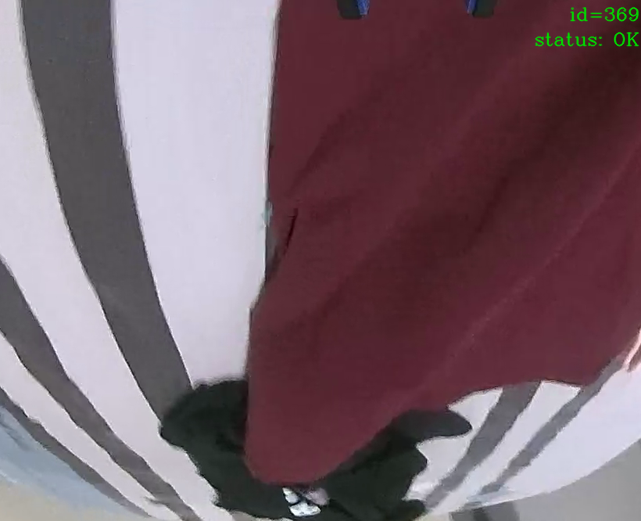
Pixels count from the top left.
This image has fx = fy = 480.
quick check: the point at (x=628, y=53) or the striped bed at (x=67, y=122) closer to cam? the point at (x=628, y=53)
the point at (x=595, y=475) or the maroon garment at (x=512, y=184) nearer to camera the maroon garment at (x=512, y=184)
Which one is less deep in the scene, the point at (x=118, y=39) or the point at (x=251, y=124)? the point at (x=118, y=39)
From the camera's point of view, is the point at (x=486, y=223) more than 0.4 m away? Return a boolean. false
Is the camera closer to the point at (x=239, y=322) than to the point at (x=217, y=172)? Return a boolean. false
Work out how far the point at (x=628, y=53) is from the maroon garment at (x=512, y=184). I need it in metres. approximately 0.070 m
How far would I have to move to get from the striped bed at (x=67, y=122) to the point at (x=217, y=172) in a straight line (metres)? approximately 0.070 m
